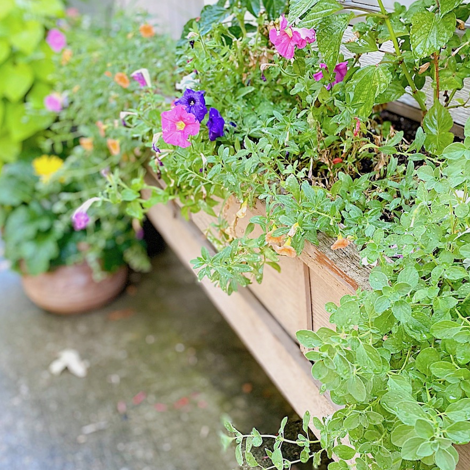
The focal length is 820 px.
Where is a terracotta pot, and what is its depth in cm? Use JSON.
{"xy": [73, 289], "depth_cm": 237.5}
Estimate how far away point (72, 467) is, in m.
1.841
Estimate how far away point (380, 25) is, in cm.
103.9
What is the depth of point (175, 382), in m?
2.132
